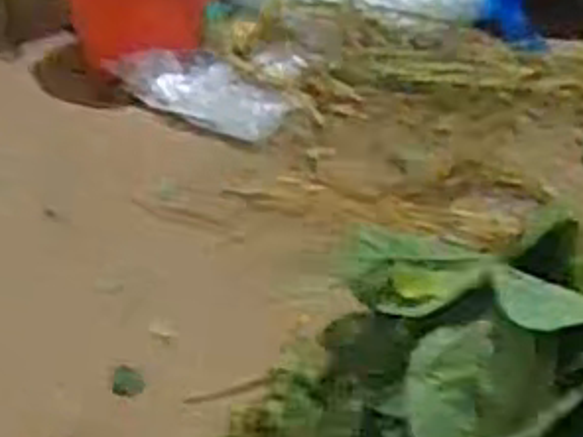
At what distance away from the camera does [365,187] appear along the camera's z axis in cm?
147.8

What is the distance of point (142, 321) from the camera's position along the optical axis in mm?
1279

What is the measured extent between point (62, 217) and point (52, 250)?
0.062 meters

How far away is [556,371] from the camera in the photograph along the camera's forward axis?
69.4cm

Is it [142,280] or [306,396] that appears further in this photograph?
[142,280]

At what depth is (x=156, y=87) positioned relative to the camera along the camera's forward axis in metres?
1.647

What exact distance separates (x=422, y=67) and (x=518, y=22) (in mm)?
282

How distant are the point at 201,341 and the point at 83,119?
1.653 feet

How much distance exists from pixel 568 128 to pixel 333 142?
0.314m

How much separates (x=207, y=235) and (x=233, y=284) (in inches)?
4.11

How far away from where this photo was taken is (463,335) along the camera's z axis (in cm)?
75.5

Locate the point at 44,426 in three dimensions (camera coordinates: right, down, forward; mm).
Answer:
(-245, 206, 1153)

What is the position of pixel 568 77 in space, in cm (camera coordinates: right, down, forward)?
(38.4, -19.6, 167.0)

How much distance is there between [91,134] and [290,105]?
277 millimetres

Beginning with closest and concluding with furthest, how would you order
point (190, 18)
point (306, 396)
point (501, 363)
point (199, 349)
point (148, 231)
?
point (501, 363)
point (306, 396)
point (199, 349)
point (148, 231)
point (190, 18)

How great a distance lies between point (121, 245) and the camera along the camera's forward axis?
1.398m

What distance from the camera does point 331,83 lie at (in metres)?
1.663

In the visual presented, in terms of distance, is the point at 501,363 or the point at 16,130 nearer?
the point at 501,363

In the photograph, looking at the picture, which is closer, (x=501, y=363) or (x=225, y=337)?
(x=501, y=363)

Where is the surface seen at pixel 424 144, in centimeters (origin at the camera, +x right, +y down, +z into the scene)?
(17.4, -9.7, 156.5)

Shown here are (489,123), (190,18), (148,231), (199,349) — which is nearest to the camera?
(199,349)

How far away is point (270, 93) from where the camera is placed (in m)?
1.651

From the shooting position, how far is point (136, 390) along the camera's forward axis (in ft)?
3.808
